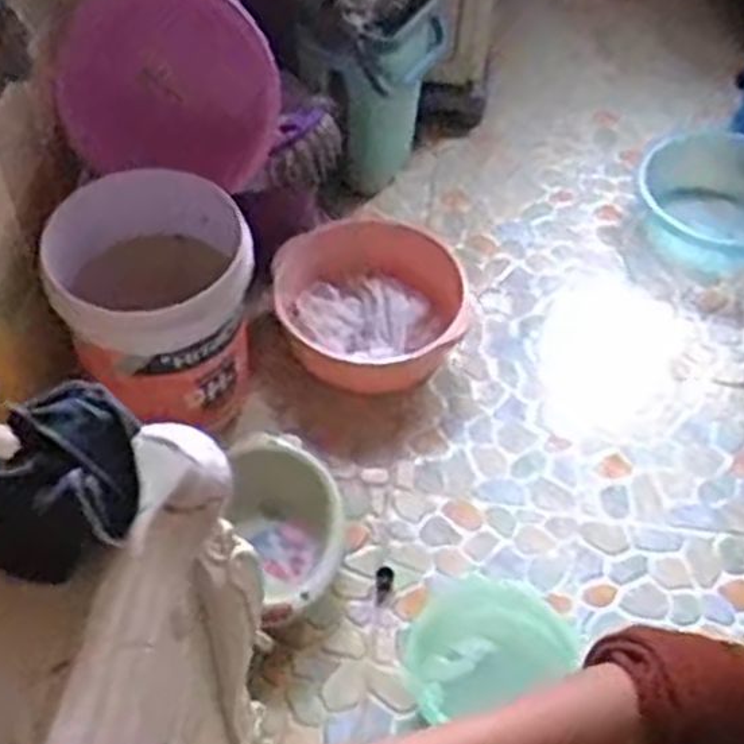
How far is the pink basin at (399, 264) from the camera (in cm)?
175.4
